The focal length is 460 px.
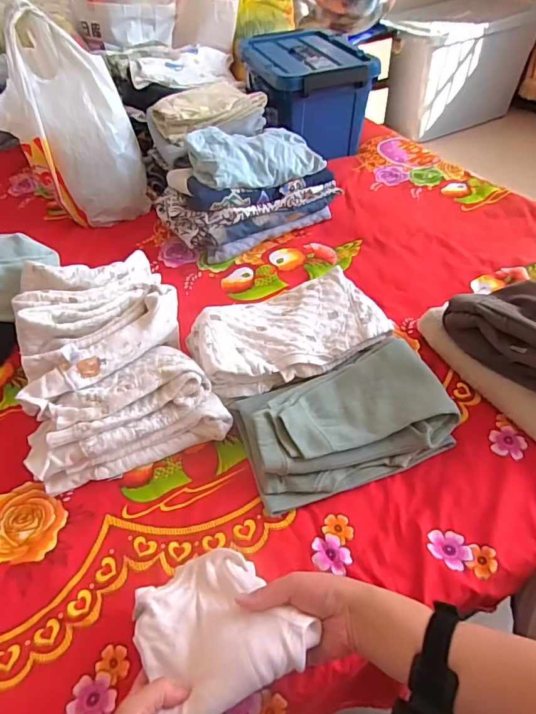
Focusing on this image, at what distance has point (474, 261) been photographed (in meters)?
0.913

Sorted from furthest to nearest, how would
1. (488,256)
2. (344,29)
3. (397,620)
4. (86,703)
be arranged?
(344,29) > (488,256) > (86,703) > (397,620)

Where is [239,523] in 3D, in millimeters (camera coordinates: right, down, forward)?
(-37, 216, 601)

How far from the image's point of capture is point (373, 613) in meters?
0.415

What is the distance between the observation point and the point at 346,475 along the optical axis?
0.619 m

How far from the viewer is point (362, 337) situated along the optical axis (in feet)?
2.311

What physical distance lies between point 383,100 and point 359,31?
1.540ft

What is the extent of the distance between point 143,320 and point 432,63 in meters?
1.928

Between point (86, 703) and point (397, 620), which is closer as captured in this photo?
point (397, 620)

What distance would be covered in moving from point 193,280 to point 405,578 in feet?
2.138

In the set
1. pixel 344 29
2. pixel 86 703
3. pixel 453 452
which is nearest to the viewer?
pixel 86 703

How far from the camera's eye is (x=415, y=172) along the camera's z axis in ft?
3.963

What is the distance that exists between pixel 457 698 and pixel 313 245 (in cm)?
83.0

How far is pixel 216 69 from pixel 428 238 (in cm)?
74.9

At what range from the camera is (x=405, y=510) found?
592mm

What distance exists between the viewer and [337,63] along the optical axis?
3.795ft

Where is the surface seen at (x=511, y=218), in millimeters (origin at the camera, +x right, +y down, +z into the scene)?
(529, -300, 1004)

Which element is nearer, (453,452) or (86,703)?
(86,703)

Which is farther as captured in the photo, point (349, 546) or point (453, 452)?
point (453, 452)

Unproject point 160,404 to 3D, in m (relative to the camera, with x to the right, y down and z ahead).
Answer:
(-0.151, 0.066, 0.647)

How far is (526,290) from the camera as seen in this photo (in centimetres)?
68.3

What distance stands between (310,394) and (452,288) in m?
0.387

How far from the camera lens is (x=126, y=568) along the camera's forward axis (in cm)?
57.9
